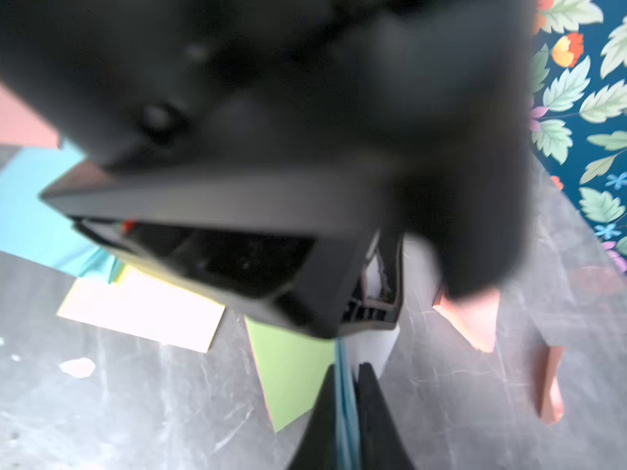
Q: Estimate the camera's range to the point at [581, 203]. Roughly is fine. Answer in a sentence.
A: The point at [581, 203] appears at a camera distance of 0.41 meters.
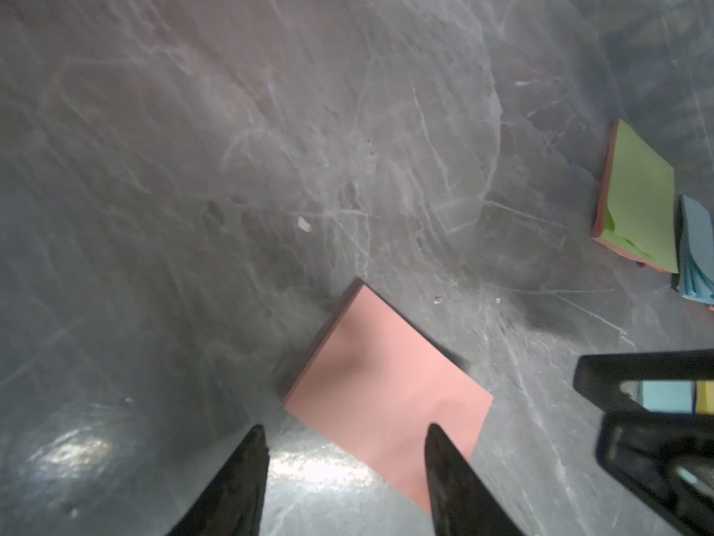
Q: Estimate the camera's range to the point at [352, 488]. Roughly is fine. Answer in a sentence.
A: The point at [352, 488] appears at a camera distance of 0.12 meters.
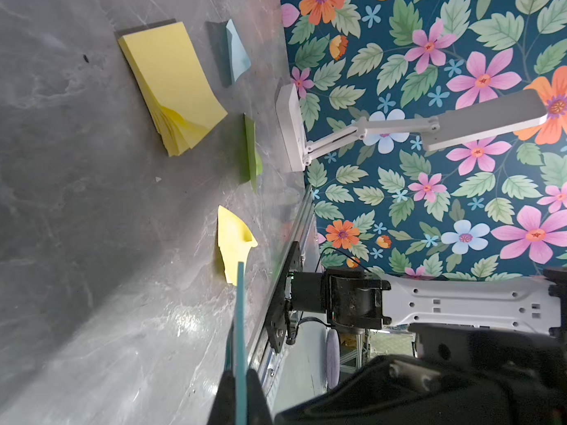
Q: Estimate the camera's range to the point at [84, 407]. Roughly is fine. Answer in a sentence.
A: The point at [84, 407] appears at a camera distance of 0.13 meters.
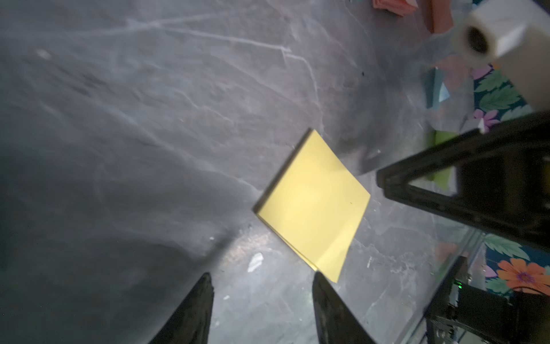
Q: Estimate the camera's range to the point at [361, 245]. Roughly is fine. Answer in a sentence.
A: The point at [361, 245] appears at a camera distance of 0.19 meters.
